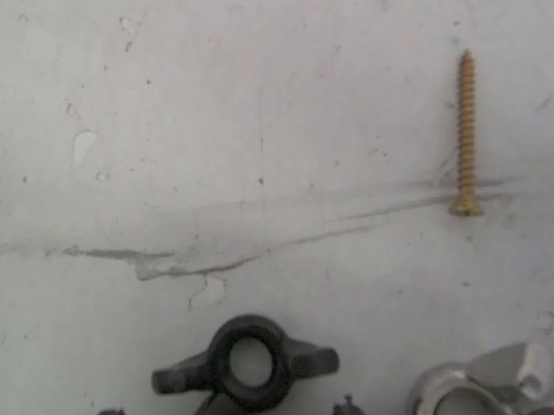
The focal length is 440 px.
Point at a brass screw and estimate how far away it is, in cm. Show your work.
Location: (467, 205)
Edge pixels: (458, 66), (467, 217)
Size in pixels = √((467 - 458)² + (217 - 66)²) = 151 px
Actual size ≈ 3.6 cm
Depth = focal length · actual size / size in pixels = 440 · 3.6 / 151 = 10.5 cm
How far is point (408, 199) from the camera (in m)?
0.107
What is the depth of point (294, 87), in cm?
11.9
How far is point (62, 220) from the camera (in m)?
0.128
